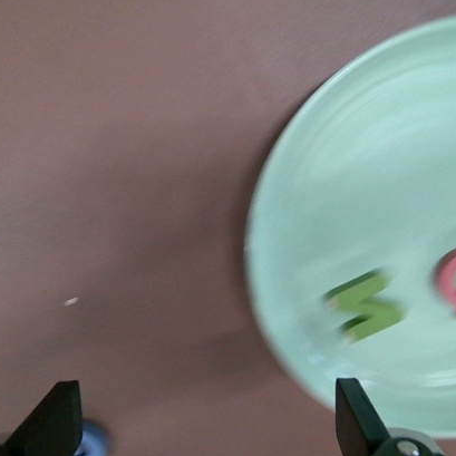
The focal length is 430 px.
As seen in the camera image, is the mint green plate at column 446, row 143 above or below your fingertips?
above
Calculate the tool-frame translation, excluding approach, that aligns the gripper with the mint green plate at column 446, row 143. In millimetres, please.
right: 112, up: 95
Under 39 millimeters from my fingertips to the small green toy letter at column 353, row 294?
no
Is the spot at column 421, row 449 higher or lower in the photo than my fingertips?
lower
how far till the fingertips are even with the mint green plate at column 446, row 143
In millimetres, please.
52
